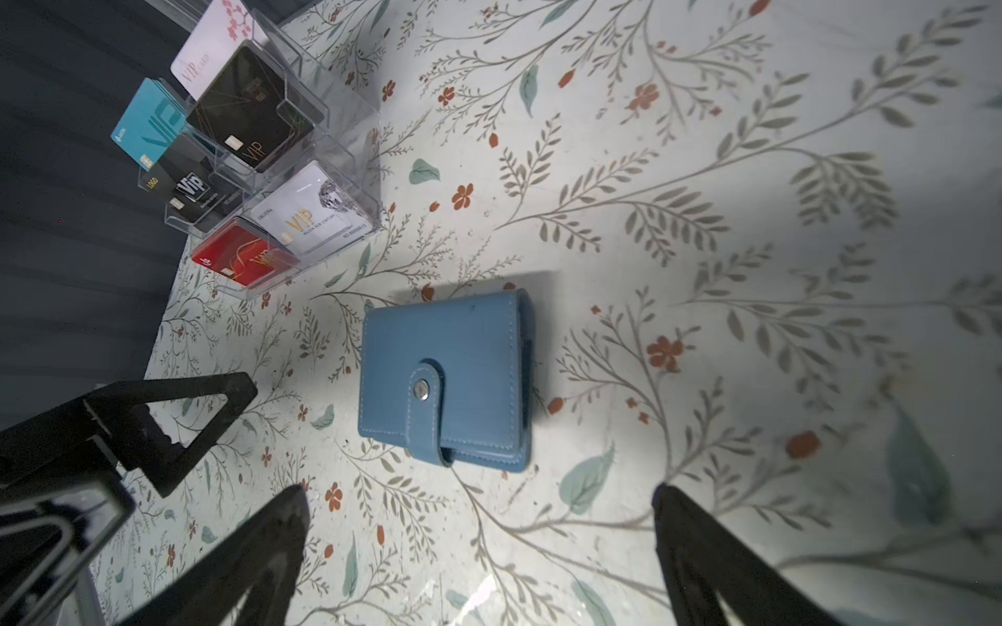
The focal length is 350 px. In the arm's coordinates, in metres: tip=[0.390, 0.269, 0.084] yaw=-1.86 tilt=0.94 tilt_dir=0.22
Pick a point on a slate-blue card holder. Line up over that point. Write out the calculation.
Slate-blue card holder: at (446, 355)
Spot straight below the gripper: (571, 475)
Gap right in the picture ≈ -0.051 m
Gap up in the picture ≈ 0.052 m
Picture right, in the arm's axes = (cos(yaw), sin(yaw)) = (cos(-1.86), sin(-1.86)) = (-0.285, -0.958)
Picture up, in the arm's axes = (-sin(yaw), cos(yaw)) = (0.958, -0.285)
Move = gap right × picture right + gap up × picture up = -0.051 × (-0.285, -0.958) + 0.052 × (0.958, -0.285) = (0.064, 0.034) m
New position = tip + move = (0.390, 0.269) + (0.064, 0.034) = (0.454, 0.303) m
Distance to move = √(0.064² + 0.034²) = 0.072 m
Lined up already (within 0.02 m)? 0.072 ≥ 0.02, so no
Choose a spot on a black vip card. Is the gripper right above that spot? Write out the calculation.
Black vip card: at (235, 113)
Spot straight below the gripper: (571, 475)
Gap right in the picture ≈ -0.189 m
Gap up in the picture ≈ 0.214 m
Picture right, in the arm's axes = (cos(yaw), sin(yaw)) = (cos(-1.86), sin(-1.86)) = (-0.285, -0.958)
Picture up, in the arm's axes = (-sin(yaw), cos(yaw)) = (0.958, -0.285)
Move = gap right × picture right + gap up × picture up = -0.189 × (-0.285, -0.958) + 0.214 × (0.958, -0.285) = (0.259, 0.120) m
New position = tip + move = (0.390, 0.269) + (0.259, 0.120) = (0.649, 0.389) m
Distance to move = √(0.259² + 0.120²) = 0.285 m
Lined up (within 0.02 m)? 0.285 ≥ 0.02, so no
